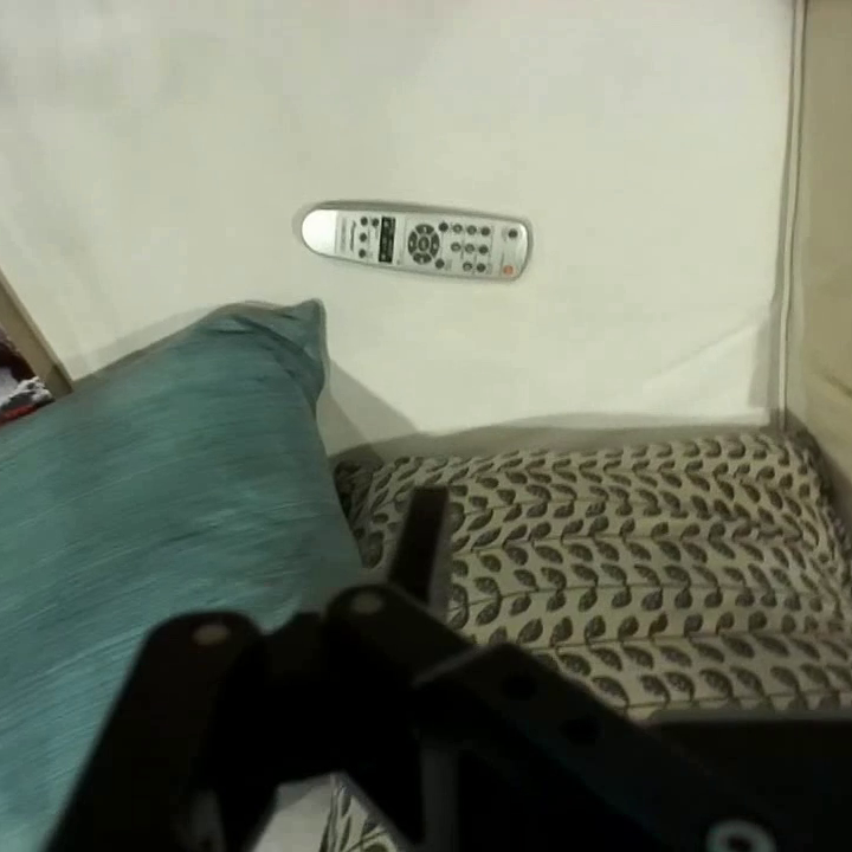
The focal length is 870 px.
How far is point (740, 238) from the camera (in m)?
0.683
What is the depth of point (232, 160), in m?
0.613
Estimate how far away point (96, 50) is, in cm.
57.7
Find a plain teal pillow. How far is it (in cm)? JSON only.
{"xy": [139, 510], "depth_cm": 56.8}
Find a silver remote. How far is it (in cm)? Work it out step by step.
Pixel: (433, 240)
Endpoints: (300, 227), (529, 250)
Size in pixels = sqrt((529 - 300)^2 + (250 - 227)^2) = 230 px
Physical size: about 17.0 cm
Distance = focal length * physical size / size in pixels = 870 * 17.0 / 230 = 64.3 cm
